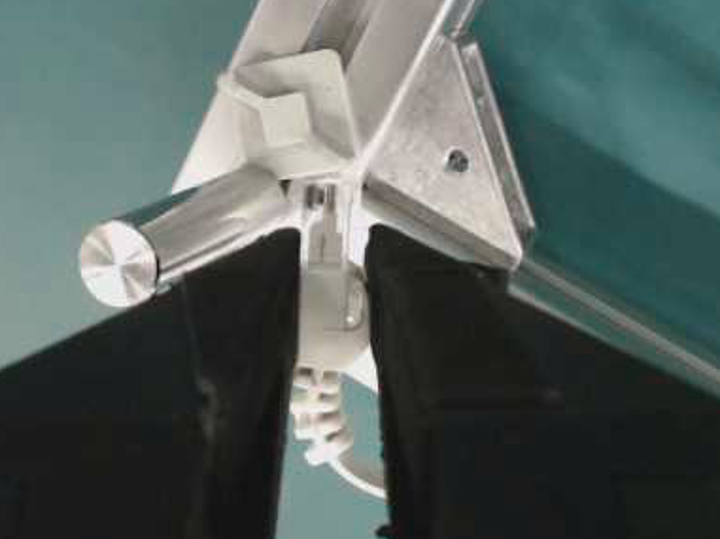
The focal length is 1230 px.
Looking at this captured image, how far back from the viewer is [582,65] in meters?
0.218

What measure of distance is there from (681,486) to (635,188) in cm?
14.7

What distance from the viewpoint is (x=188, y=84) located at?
241 mm

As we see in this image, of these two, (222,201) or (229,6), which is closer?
(222,201)

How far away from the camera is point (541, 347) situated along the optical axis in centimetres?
10.1

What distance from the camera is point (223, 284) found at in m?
0.121

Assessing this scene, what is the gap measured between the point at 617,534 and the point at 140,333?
1.76 inches

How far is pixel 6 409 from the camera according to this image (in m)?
0.086

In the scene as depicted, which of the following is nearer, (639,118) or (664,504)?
(664,504)

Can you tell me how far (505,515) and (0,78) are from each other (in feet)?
0.668

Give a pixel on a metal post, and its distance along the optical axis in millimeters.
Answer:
[174, 233], 168 millimeters

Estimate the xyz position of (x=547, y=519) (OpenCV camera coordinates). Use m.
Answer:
(0.011, 0.015, 0.076)

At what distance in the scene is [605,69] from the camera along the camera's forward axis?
0.217 metres

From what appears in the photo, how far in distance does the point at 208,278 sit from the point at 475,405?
41 millimetres

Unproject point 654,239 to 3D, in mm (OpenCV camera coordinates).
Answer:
(53, -5, 220)

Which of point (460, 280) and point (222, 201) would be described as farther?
point (222, 201)

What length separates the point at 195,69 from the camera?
0.240 metres

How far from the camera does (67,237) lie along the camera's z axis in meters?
0.256
